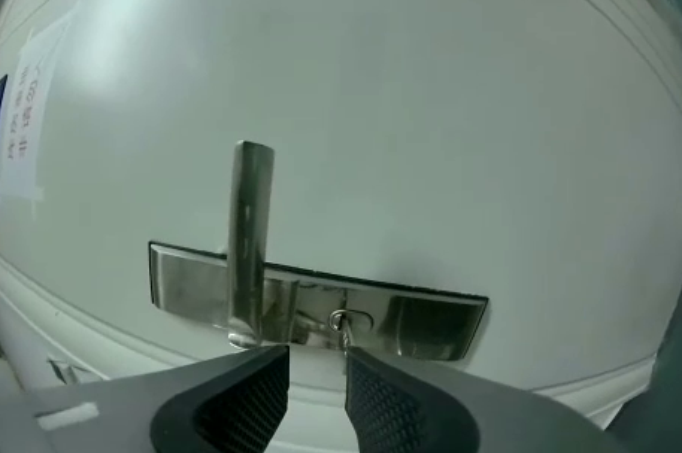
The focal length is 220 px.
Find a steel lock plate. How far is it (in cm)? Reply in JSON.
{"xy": [430, 321], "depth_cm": 18.9}
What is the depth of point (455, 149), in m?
0.16
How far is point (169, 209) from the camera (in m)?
0.19
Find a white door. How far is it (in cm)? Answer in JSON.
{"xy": [363, 63], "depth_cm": 15.1}
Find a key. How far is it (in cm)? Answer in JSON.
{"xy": [345, 321], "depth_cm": 19.0}
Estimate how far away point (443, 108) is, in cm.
15.5
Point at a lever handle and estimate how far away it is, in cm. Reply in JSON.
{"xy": [251, 206], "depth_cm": 12.5}
